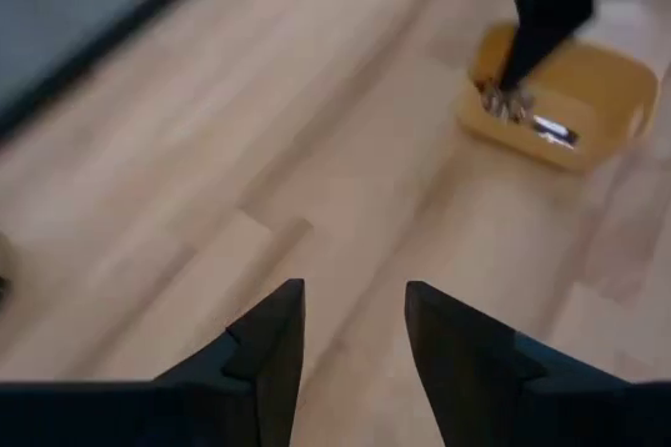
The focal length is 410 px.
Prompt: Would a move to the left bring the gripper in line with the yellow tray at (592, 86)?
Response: Nope.

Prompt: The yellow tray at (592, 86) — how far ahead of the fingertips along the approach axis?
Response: The yellow tray at (592, 86): 31.5 centimetres.

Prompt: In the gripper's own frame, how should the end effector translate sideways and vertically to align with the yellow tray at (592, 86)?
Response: It's 25.6 centimetres right and 5.1 centimetres up.

